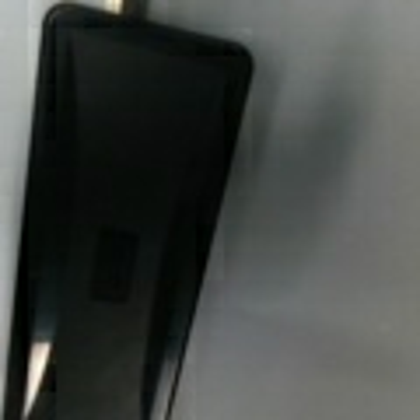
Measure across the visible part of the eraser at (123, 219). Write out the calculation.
Real size ≈ 4.7 cm
Edges: (27, 210), (212, 229)
Size in the image = sqrt((212 - 27)^2 + (229 - 210)^2) = 186 px
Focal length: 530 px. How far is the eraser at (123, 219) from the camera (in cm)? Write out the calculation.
Distance from the camera = focal length * real size / size in the image = 530 * 4.7 / 186 = 13.4 cm
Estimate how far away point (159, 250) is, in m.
0.141
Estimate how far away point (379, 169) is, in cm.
18.6
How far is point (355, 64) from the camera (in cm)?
17.3
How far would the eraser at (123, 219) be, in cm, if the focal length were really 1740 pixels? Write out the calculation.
Distance from the camera = focal length * real size / size in the image = 1740 * 4.7 / 186 = 44.0 cm
